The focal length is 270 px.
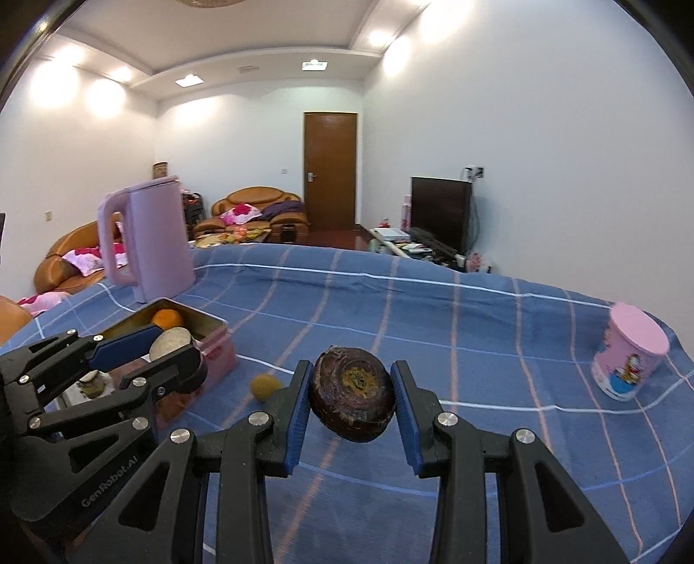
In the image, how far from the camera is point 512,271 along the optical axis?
1.23 metres

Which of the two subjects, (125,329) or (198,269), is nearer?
(125,329)

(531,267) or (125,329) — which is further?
(531,267)

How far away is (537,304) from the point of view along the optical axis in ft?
0.95

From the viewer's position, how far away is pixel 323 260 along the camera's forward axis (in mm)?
399

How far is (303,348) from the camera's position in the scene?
0.953 ft

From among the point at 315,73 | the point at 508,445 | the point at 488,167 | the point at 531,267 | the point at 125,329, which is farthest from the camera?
the point at 315,73

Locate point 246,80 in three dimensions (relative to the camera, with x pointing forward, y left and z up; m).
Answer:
(2.964, 1.669, 3.521)

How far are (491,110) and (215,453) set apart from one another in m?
1.78

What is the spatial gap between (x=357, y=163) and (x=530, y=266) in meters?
3.68

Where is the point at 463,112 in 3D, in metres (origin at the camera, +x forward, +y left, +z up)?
(1.359, -0.773, 1.264)

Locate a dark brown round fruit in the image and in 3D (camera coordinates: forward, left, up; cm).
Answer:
(352,392), at (9.9, -0.1, -3.7)

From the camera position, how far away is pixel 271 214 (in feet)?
10.84

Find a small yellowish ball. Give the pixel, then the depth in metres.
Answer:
(264, 385), 0.210 metres

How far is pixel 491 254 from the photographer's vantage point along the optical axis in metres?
1.39

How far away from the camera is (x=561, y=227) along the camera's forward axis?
0.86 m

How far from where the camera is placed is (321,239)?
3.90 metres

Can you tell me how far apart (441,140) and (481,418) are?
2.10m

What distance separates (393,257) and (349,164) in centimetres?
421.5
